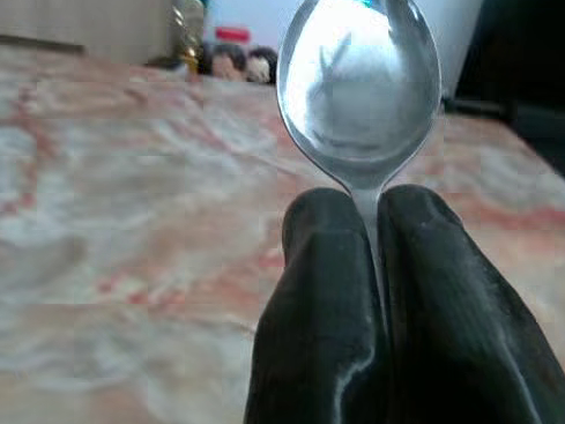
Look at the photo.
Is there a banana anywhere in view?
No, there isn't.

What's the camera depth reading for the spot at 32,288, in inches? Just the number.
11.6

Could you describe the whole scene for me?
Two dark gripper fingers hold a shiny metal spoon upright by its handle, with the bowl at the top. Behind it is a marbled surface in pinkish red, cream and grey. Some small blurry items, including something with a red top, stand at the far edge.

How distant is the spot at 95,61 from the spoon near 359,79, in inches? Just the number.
31.4

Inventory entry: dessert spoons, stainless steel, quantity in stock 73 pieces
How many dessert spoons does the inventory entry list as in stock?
73 pieces

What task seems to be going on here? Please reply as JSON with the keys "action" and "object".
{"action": "holding in the gripper", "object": "metal spoon"}

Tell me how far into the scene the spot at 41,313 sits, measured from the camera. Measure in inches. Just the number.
10.8

